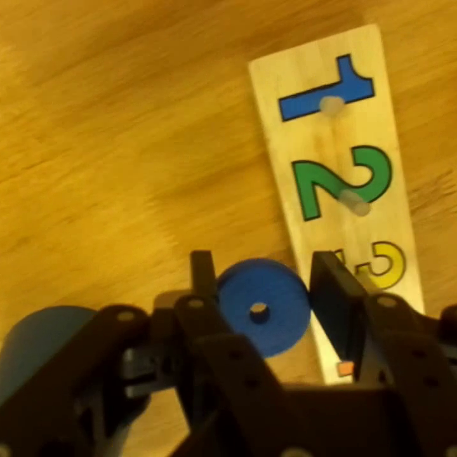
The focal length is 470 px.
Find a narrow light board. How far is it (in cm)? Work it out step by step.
Location: (334, 154)
Opposite edges: (278, 188), (401, 167)
Size in pixels = √((401 − 278)² + (188 − 167)²) = 125 px
Real size ≈ 5.4 cm
Distance = focal length × real size ÷ size in pixels = 470 × 5.4 ÷ 125 = 20.3 cm
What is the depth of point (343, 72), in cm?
19.2
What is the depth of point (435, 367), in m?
0.093
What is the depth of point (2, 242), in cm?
22.3
